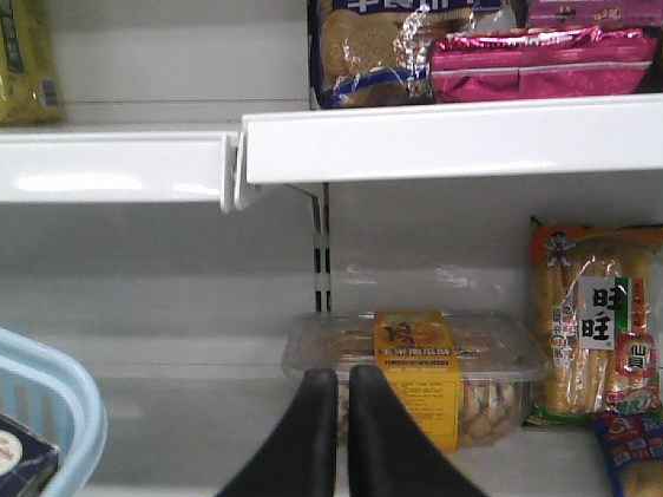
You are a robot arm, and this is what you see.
(1) Is the basket left or right of the robot hand?
Solution: Left.
